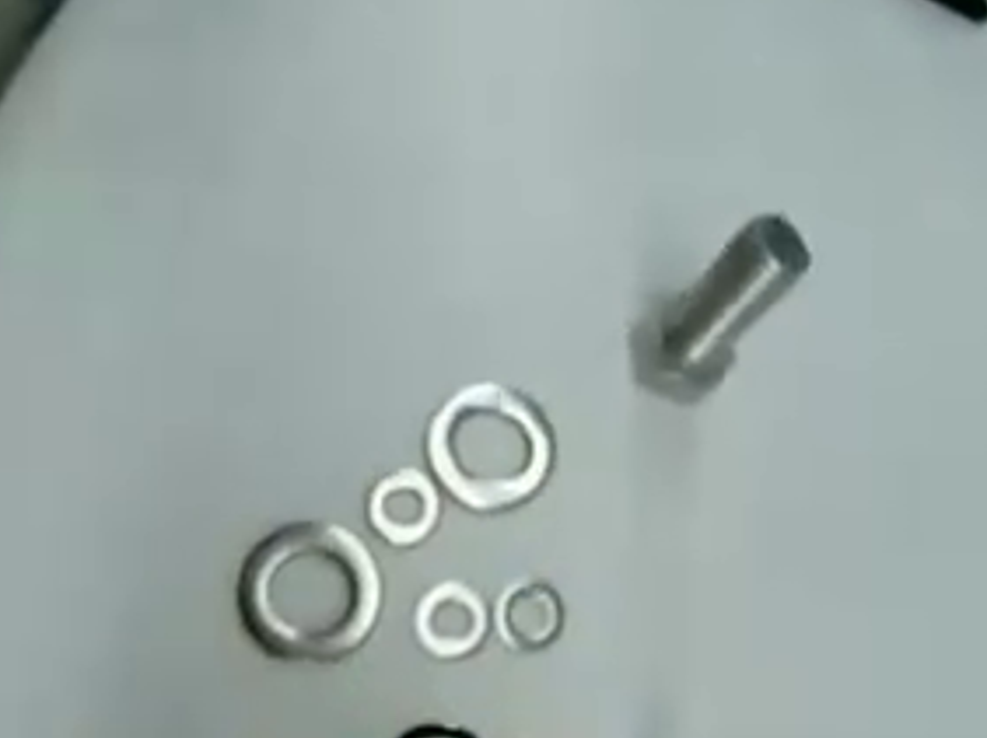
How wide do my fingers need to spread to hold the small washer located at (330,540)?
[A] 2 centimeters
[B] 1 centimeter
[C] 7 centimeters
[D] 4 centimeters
D
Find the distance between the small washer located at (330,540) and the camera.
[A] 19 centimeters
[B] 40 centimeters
A
